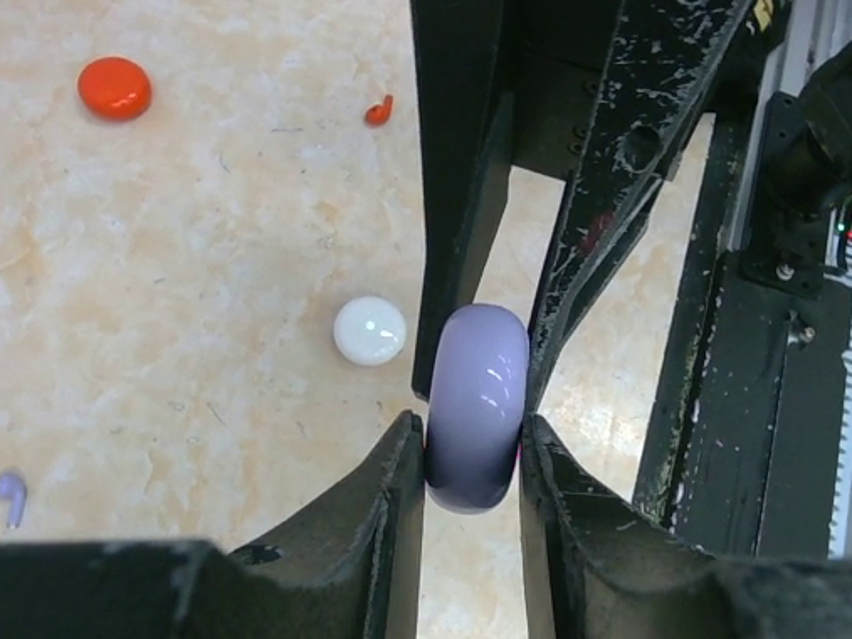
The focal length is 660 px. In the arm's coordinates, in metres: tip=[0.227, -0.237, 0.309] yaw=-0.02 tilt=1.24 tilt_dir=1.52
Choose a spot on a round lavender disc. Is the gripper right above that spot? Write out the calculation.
Round lavender disc: at (483, 355)
Where the gripper would land: (474, 431)
Gap right in the image: about 0.000 m
Gap up in the image: about 0.012 m
Image right, in the arm's axes = (cos(yaw), sin(yaw)) = (cos(-0.02), sin(-0.02)) = (1.000, -0.020)
Image up, in the arm's axes = (-sin(yaw), cos(yaw)) = (0.020, 1.000)
Move = gap right * image right + gap up * image up = 0.000 * (1.000, -0.020) + 0.012 * (0.020, 1.000) = (0.000, 0.012) m
Goal = tip + move = (0.227, -0.237) + (0.000, 0.012) = (0.227, -0.225) m
Length of the move = sqrt(0.000^2 + 0.012^2) = 0.012 m
Lined up (within 0.02 m)? 0.012 < 0.02, so yes
